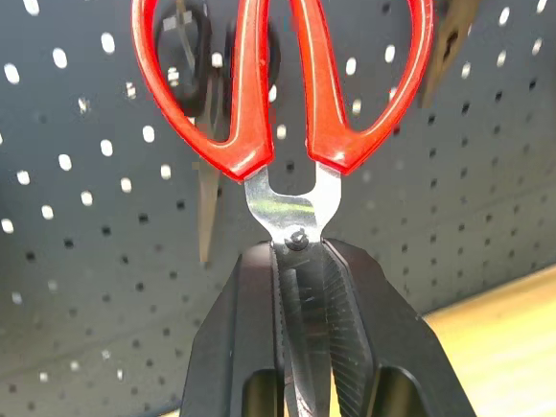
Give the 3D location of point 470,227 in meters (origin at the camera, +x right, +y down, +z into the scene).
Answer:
(0.143, 0.014, 0.285)

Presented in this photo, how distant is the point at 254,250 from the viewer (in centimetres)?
9.9

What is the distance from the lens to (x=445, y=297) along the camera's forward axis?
31.4cm

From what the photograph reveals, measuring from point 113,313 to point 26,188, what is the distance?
10.7 centimetres

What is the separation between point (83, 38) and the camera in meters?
0.178

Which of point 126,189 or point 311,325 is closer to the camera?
point 311,325

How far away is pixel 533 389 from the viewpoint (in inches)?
10.68

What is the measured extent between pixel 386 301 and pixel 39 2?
0.638 ft

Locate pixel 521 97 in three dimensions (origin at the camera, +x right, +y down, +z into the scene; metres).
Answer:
(0.153, -0.070, 0.241)

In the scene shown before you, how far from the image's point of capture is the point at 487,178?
0.872 ft

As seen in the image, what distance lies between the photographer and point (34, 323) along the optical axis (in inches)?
9.96

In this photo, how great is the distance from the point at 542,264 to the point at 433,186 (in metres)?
0.147

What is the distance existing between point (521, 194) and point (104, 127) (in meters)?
0.283

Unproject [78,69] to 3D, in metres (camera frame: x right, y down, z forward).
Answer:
(-0.098, -0.068, 0.183)

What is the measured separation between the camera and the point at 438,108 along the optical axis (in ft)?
0.761

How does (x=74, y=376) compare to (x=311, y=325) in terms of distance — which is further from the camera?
(x=74, y=376)

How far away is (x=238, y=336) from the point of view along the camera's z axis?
0.067m

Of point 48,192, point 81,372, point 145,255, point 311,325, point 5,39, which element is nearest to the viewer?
point 311,325

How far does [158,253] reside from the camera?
242 mm

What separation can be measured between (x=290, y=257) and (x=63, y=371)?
267 mm

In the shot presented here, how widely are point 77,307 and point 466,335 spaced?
1.006 ft

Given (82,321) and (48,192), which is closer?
(48,192)

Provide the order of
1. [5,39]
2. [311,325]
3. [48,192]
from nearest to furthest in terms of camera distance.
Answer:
[311,325], [5,39], [48,192]
